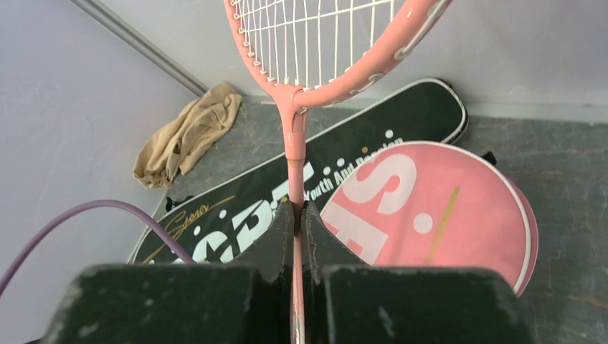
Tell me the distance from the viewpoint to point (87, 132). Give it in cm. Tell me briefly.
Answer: The camera is separated from point (87, 132) by 69.0 cm.
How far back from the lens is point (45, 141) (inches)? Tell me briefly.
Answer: The distance from the camera to point (45, 141) is 25.2 in.
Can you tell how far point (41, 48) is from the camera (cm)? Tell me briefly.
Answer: The distance from the camera to point (41, 48) is 60.9 cm.
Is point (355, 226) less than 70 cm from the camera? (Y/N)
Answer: Y
